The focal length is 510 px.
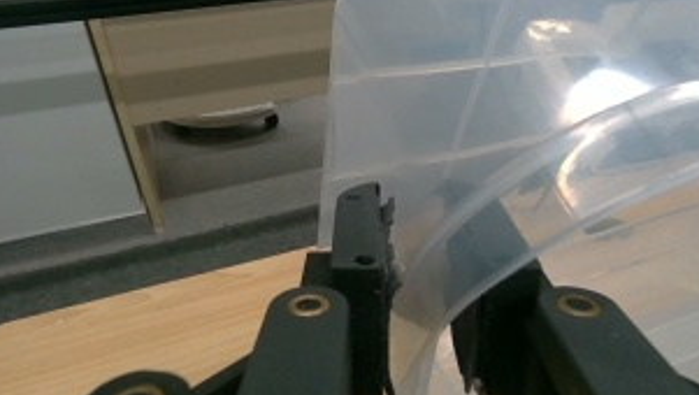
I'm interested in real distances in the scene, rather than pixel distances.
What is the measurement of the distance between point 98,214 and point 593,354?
150.2 centimetres

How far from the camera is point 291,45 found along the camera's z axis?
1345 millimetres

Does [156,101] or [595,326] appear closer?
[595,326]

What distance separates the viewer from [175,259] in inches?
54.25

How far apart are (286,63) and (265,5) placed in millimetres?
160

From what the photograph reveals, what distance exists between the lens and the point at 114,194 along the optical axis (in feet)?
4.489

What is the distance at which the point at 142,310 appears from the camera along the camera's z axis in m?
0.410

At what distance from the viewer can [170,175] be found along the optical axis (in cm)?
172.1

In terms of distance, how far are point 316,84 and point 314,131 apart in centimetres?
51.8

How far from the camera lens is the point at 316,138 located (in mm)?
1896

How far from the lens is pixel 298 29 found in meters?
1.330

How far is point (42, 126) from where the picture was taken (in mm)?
1213

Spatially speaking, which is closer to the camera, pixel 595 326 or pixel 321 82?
pixel 595 326

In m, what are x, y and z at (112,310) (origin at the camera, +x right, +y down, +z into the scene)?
(-0.192, 0.091, 0.411)

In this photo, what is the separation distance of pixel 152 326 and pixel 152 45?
1.011 metres

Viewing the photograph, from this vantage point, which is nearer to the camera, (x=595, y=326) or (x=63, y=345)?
(x=595, y=326)

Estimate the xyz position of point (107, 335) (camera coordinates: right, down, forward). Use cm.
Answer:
(-18.5, 10.6, 38.9)

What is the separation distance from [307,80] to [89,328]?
110.8cm

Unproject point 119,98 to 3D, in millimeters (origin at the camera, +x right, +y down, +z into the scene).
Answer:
(-568, -244, 1255)

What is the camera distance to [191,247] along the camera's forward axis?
4.649 feet

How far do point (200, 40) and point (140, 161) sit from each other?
360 mm

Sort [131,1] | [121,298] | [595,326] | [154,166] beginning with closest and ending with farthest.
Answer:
[595,326]
[121,298]
[131,1]
[154,166]

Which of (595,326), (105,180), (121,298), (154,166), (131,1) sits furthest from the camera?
(154,166)
